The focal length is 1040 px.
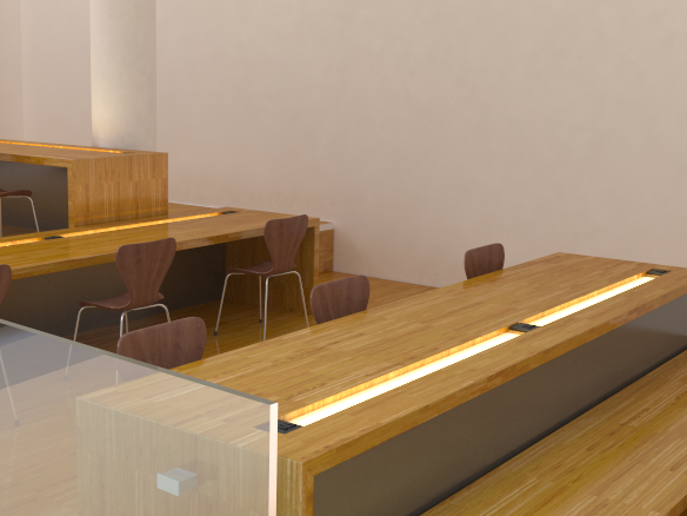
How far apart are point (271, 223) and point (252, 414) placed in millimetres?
3391

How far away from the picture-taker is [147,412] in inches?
99.6

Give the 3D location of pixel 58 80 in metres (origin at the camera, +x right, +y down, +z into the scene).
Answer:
(-2.63, -1.63, 9.49)

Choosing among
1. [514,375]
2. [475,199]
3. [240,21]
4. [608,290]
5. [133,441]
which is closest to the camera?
[133,441]

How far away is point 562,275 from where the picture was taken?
4.76 metres

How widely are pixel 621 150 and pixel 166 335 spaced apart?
4.13 meters

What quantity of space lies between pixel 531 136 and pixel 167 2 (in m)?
3.43

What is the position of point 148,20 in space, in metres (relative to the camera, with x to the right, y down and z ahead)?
(-1.26, -1.53, 6.68)

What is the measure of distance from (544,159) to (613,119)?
52 cm

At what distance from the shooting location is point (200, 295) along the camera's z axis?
22.0 feet

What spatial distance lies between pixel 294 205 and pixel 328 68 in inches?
42.8

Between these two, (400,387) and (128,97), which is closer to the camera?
(400,387)

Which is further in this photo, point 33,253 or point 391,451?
point 33,253

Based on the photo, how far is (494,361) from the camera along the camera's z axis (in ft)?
10.8

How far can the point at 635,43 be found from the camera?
6.45 meters

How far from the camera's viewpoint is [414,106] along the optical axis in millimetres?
7384

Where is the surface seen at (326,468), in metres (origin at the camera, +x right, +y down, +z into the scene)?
(-0.04, 0.50, 2.47)

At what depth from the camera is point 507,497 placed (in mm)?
3018

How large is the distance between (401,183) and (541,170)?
3.52 feet

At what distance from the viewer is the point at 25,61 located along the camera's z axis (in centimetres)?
972

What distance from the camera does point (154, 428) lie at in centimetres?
252

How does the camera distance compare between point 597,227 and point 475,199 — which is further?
point 475,199

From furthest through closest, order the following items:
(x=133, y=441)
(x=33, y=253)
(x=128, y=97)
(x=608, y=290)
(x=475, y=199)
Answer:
1. (x=475, y=199)
2. (x=128, y=97)
3. (x=33, y=253)
4. (x=608, y=290)
5. (x=133, y=441)
